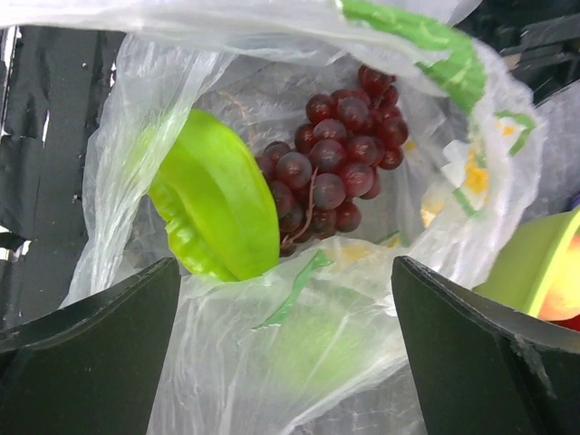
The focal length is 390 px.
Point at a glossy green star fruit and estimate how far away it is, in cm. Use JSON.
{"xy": [209, 190], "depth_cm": 17.8}
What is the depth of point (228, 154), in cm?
17.8
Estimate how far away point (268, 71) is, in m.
0.28
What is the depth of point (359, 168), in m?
0.23
